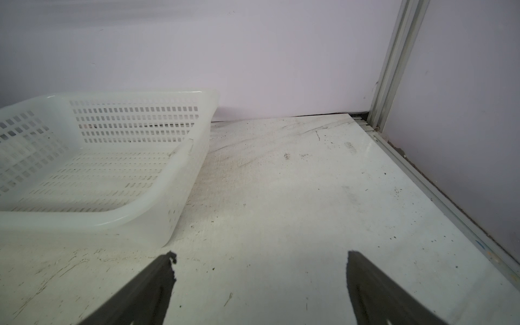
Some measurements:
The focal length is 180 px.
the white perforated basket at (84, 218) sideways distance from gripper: left: 12.1 centimetres
